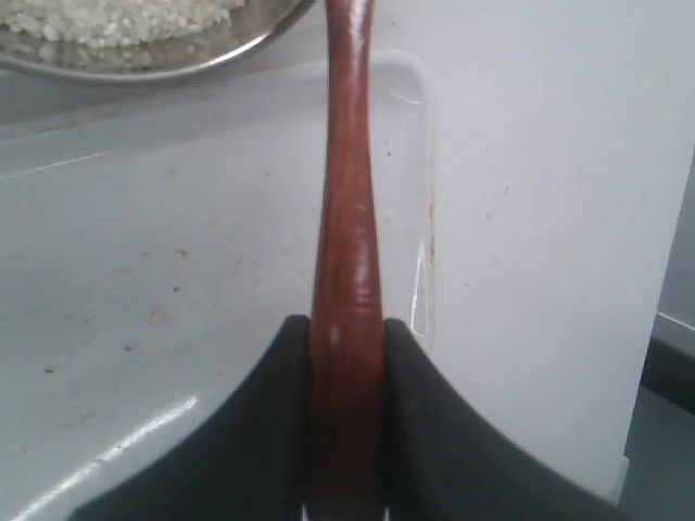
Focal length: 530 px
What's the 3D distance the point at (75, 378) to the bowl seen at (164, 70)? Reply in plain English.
I get 12.9 centimeters.
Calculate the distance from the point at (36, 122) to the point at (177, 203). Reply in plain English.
Close to 5.5 centimeters.
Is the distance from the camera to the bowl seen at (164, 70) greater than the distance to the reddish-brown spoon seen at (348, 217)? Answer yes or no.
Yes
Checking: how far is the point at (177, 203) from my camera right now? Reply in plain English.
Depth: 21.0 centimeters.
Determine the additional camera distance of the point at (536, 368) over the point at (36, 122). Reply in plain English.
23.9 centimeters farther.
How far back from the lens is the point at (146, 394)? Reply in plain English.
Approximately 22.6 centimeters.
